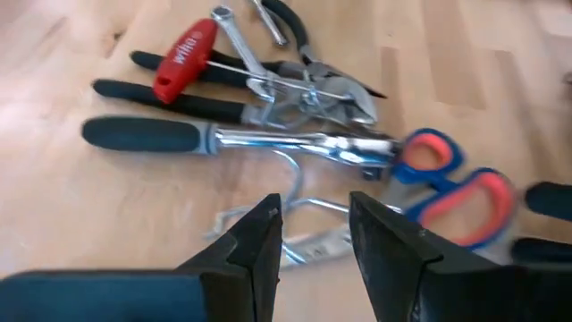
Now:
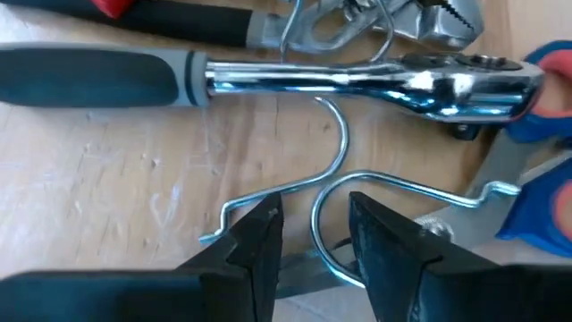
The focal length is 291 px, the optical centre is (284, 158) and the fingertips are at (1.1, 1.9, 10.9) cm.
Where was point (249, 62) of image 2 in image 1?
[243, 130]
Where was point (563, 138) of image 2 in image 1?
[430, 182]
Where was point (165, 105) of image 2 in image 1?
[191, 151]
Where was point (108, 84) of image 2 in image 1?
[161, 138]
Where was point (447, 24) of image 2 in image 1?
[359, 116]
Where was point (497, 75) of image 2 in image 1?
[380, 141]
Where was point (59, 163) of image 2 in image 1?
[117, 184]
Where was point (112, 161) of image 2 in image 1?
[150, 185]
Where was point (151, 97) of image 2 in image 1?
[183, 147]
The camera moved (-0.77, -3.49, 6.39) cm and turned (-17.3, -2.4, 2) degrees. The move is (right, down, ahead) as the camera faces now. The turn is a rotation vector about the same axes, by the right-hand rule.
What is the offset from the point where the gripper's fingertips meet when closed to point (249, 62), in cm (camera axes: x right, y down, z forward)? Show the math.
Same point in image 1: (243, 130)
Lens distortion: small
With the camera's turn undone = (243, 130) rotated by (17.3, 2.4, -2) degrees = (250, 38)
Disparity in y = 38 - 62 = -24 px
Pixels from centre = 38 - 158 = -120 px
Depth = (focal length × move down - pixels from centre × move ahead) / disparity = (291 × (-3.49) - (-120) × 6.39) / (-24) = (-1015.59 - (-766.8)) / (-24) = -248.79 / (-24) = 10.4 cm
Right of the camera = (x - centre x) × depth / focal length = (249 - 284) × 10.4 / 291 = -1.3 cm
Down from the camera = (y - centre y) × depth / focal length = (62 - 158) × 10.4 / 291 = -3.4 cm
From the fingertips = (right, down, depth) - fingertips = (-1.3, -3.4, 10.4) - (1.1, 1.9, 10.9) = (-2.4, -5.3, -0.5) cm
If I closed now, would that point be between the fingertips? no
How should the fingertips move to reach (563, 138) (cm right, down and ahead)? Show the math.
Same point in image 1: (430, 182)
Lens distortion: small
With the camera's turn undone = (430, 182) rotated by (17.3, 2.4, -2) degrees = (449, 87)
Disparity in x = 449 - 563 = -114 px
Pixels from centre = 449 - 284 = 165 px
Depth = (focal length × move right - pixels from centre × move ahead) / disparity = (291 × (-0.77) - 165 × 6.39) / (-114) = (-224.07 - 1054.35) / (-114) = -1278.42 / (-114) = 11.2 cm
Right of the camera ≈ 10.9 cm
Down from the camera ≈ -0.8 cm
From the fingertips = (right, down, depth) - fingertips = (10.9, -0.8, 11.2) - (1.1, 1.9, 10.9) = (9.8, -2.7, 0.3) cm
If I closed now, would that point be between the fingertips? no
